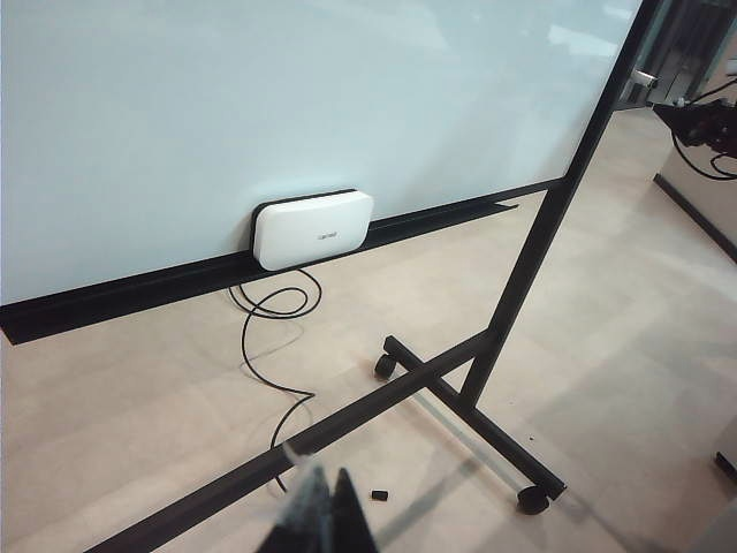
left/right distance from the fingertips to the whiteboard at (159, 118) Left 5.7 in
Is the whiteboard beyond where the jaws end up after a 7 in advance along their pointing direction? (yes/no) Yes
